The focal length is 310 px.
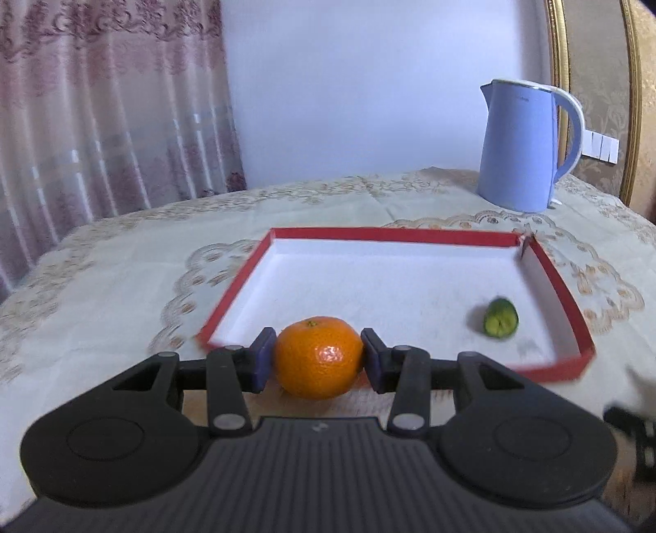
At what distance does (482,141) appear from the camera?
946 millimetres

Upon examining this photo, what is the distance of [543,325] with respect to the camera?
0.760 feet

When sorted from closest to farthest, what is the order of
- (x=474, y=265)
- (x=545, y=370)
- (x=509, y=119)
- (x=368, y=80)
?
(x=545, y=370)
(x=474, y=265)
(x=509, y=119)
(x=368, y=80)

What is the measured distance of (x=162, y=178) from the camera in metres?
0.885

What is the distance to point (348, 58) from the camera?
0.913 m

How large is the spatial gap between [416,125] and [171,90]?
89.1 cm

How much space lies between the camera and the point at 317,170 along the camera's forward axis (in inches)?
46.26

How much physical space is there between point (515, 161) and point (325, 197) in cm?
34.2

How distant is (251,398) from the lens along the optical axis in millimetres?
206

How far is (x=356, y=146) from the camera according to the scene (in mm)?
1085

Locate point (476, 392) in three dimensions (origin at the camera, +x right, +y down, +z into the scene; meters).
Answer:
(0.041, 0.035, 0.068)

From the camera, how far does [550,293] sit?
243mm

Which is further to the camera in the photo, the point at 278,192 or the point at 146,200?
the point at 146,200

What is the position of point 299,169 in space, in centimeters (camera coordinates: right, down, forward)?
(-9.2, -36.9, 119.4)

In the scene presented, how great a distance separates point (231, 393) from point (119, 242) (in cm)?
50.9

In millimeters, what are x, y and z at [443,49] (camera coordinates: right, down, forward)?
(408, -714, 796)

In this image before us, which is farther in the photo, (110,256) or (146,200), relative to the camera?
(146,200)

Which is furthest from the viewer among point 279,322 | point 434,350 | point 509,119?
point 509,119

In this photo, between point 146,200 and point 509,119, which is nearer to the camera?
point 509,119

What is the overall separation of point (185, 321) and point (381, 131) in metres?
0.984

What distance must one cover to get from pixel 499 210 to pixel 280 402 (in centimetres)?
45.0

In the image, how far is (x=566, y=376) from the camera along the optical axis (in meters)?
0.170

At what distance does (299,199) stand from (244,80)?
84.9cm
